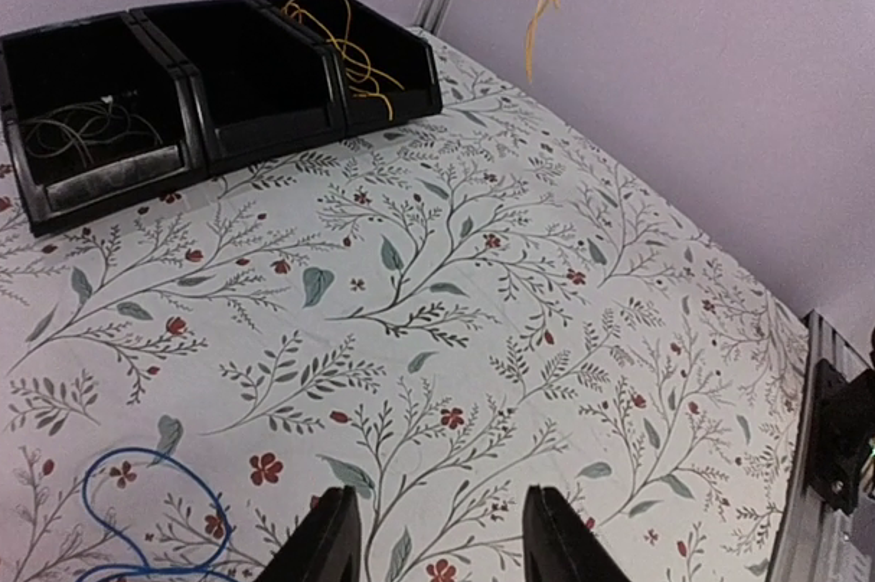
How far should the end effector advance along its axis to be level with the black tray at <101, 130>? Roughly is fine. 26 cm.
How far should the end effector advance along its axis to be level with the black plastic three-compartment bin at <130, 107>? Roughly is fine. 30 cm.
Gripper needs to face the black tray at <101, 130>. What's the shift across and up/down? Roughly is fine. 27 cm to the left / 4 cm up.
